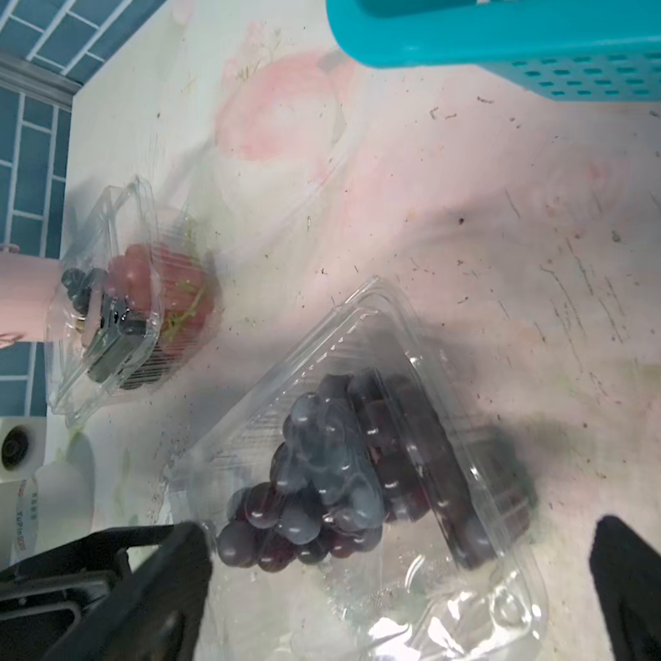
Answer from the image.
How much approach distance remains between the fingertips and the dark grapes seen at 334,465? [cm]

7cm in the pointing direction.

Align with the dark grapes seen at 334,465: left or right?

Hmm, left.

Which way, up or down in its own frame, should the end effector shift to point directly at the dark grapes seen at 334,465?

Move the gripper down.

